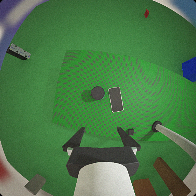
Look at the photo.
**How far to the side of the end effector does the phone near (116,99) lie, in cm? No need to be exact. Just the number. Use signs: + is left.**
-10

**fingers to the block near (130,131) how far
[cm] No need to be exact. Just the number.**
43

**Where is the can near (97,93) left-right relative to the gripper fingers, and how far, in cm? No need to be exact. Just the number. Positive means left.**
+1

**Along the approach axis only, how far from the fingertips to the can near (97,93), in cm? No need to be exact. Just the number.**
29

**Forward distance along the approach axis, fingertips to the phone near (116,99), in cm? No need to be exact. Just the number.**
38

